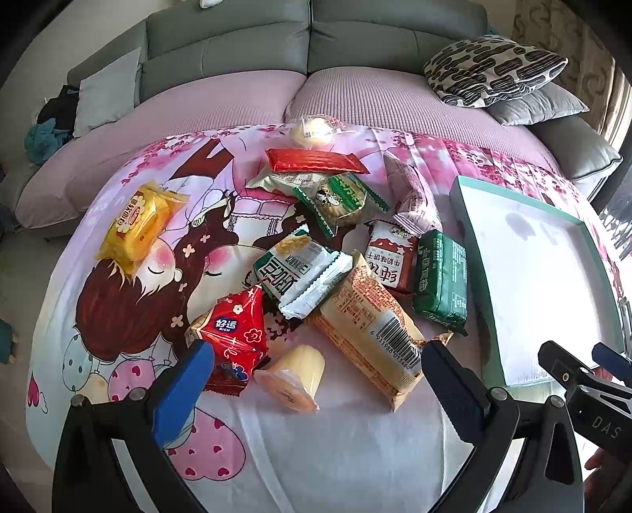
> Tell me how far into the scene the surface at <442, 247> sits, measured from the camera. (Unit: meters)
0.181 m or so.
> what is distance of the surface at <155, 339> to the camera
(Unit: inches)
I'd say 6.8 in.
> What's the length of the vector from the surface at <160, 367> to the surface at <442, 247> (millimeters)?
253 mm
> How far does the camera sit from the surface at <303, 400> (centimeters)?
Maybe 12.9 cm.
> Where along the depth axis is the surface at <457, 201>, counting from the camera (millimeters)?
The surface at <457, 201> sits about 237 mm away.
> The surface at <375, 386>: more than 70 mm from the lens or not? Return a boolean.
True
